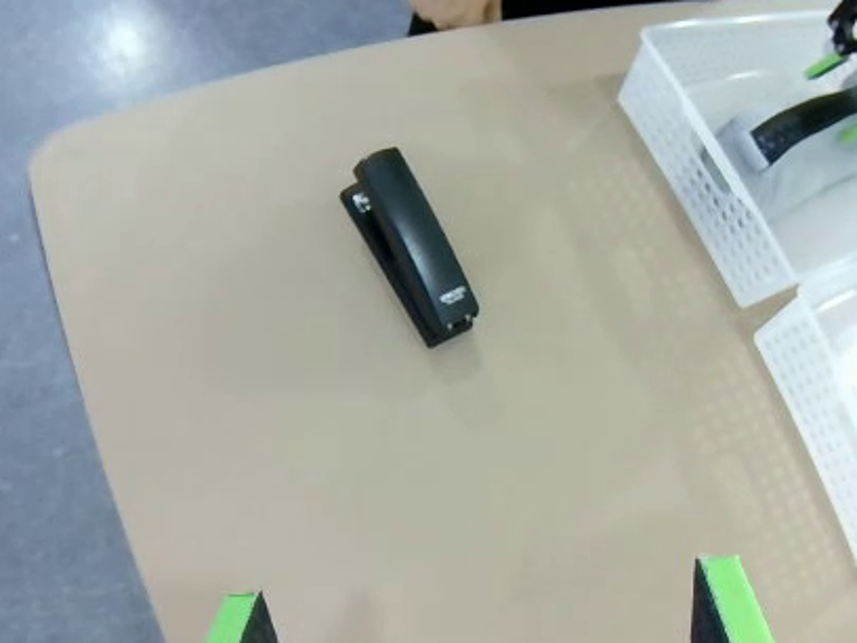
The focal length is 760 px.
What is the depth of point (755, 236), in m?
0.468
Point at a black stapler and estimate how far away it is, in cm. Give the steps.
Location: (385, 200)
Edges: (361, 160), (458, 332)
Size in the image = sqrt((458 - 361)^2 + (332 - 160)^2) = 197 px
True size ≈ 11.7 cm
Distance = focal length * true size / size in the image = 760 * 11.7 / 197 = 45.1 cm
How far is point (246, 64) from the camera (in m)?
1.597
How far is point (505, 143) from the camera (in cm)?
52.6
